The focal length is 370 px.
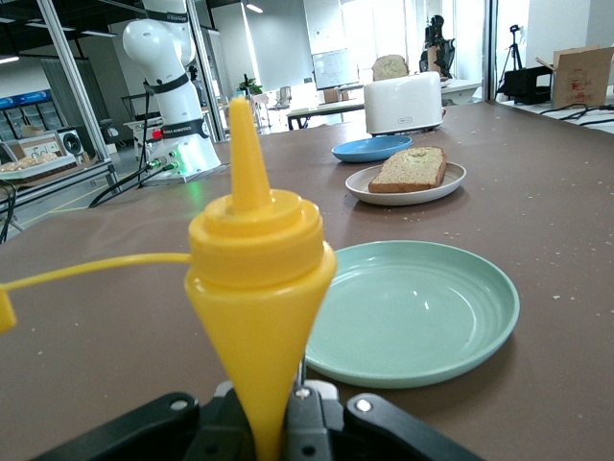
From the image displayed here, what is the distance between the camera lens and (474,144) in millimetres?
854

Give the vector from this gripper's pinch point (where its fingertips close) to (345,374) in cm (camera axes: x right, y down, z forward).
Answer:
(3.4, 3.1, 7.2)

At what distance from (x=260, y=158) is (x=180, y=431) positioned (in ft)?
0.259

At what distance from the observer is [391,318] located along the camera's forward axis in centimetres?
31.5

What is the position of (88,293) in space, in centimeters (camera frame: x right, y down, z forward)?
(-27.9, 7.7, 46.6)

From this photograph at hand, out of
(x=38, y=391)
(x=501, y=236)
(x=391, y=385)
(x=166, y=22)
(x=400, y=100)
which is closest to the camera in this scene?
(x=391, y=385)

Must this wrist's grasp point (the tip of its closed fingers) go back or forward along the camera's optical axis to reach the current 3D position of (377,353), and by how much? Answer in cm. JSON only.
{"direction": "forward", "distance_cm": 11.3}

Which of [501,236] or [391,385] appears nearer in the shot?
[391,385]

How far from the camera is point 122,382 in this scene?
30.3 cm

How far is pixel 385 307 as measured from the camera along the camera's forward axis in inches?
13.05

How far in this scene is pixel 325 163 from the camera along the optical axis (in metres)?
0.927

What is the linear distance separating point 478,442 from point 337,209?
0.427 m

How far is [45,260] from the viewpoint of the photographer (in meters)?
0.609

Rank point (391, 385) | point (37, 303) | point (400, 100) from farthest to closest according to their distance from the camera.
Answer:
1. point (400, 100)
2. point (37, 303)
3. point (391, 385)

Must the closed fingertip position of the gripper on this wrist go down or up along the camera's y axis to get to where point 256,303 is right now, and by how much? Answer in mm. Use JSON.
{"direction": "up", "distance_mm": 43}

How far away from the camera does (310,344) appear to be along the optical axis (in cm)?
29.5

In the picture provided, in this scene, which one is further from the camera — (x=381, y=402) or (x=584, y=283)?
(x=584, y=283)

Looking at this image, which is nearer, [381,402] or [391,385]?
[381,402]

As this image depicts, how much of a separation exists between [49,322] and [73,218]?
1.628 feet

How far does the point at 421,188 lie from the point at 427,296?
299mm

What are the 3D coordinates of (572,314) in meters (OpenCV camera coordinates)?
(0.207, 0.065, 0.289)

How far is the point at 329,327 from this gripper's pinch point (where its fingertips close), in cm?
15.8

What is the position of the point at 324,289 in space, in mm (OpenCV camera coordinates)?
(4, 14, 93)

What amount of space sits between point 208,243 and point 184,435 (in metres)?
0.058

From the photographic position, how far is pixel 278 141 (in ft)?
4.548

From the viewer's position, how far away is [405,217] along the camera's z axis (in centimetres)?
53.0

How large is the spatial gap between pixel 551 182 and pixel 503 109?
80.8 centimetres
